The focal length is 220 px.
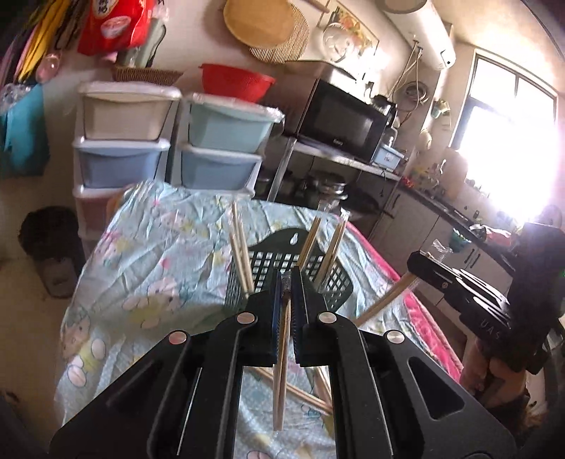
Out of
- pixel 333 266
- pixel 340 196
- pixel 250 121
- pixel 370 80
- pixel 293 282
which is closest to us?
pixel 293 282

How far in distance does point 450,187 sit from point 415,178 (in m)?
0.385

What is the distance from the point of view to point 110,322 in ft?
0.714

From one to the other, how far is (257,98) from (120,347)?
2.662 ft

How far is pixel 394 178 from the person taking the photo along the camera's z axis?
1454mm

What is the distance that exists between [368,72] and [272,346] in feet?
5.773

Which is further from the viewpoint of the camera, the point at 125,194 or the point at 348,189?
the point at 348,189

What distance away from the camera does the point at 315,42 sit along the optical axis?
0.899m

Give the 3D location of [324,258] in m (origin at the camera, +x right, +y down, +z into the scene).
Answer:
(0.070, 0.056, 0.353)

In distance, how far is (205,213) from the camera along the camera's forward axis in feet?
1.820

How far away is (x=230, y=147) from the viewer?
70.1 centimetres

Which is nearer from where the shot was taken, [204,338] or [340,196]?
[204,338]

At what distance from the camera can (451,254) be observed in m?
1.210

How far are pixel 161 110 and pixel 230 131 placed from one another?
9.40 inches

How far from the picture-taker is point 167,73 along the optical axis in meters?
0.485

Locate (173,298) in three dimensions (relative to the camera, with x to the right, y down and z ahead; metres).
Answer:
(-0.172, 0.118, 0.302)

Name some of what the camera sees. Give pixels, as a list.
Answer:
- blown-out window (511,141)

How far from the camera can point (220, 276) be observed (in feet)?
1.269
